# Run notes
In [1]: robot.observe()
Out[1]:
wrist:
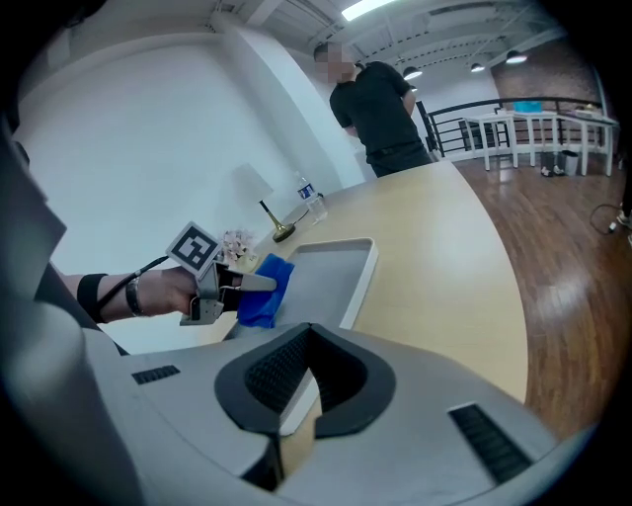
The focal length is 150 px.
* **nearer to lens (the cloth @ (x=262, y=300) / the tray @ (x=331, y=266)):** the cloth
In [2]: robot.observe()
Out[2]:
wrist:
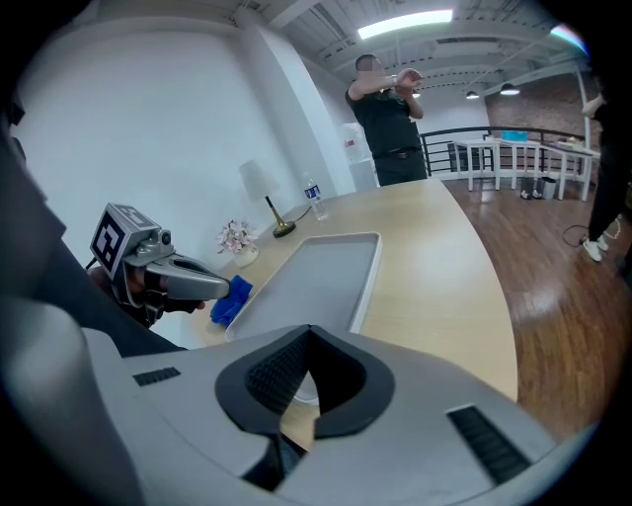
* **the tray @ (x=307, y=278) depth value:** 370 millimeters
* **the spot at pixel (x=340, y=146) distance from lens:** 1469 millimeters
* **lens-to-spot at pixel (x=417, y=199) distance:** 490 millimeters
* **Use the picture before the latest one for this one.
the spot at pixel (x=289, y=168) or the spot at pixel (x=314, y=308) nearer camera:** the spot at pixel (x=314, y=308)
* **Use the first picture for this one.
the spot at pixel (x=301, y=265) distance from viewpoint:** 414 millimeters
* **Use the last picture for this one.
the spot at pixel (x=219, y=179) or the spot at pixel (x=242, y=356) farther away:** the spot at pixel (x=219, y=179)
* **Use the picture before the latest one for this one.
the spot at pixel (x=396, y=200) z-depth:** 434 millimeters
